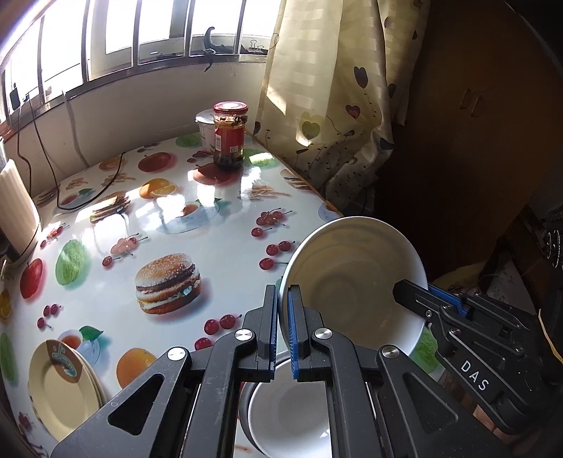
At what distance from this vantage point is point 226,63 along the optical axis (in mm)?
441

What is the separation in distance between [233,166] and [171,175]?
0.133m

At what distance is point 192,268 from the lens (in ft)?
0.892

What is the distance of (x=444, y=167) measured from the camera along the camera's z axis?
65.1cm

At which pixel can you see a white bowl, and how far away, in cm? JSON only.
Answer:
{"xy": [346, 278], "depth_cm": 16.9}

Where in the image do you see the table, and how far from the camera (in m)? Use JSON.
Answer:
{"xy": [218, 246], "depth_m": 0.302}

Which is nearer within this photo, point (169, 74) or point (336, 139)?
point (169, 74)

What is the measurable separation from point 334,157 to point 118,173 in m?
0.570

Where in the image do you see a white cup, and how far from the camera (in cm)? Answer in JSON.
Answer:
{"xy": [206, 128], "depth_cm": 40.6}

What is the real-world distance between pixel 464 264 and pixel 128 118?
51.51 inches

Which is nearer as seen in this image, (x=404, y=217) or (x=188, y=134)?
(x=188, y=134)

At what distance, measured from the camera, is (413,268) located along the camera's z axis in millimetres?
139

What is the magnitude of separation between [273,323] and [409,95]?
101.6 cm

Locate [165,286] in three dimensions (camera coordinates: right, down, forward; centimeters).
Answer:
(-15.0, 6.5, 24.8)

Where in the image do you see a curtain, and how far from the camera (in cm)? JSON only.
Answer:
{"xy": [334, 105], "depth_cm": 52.6}

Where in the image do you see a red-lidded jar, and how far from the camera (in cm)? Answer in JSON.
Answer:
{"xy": [229, 134], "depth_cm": 36.1}

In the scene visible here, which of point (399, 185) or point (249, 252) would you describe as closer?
point (249, 252)

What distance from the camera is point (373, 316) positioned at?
0.528 ft

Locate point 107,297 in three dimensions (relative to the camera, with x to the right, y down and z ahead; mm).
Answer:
(-235, 83, 215)

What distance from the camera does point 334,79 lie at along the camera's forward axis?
1.597 ft

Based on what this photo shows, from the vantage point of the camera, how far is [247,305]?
0.254 metres

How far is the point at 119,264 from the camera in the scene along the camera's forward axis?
250 millimetres
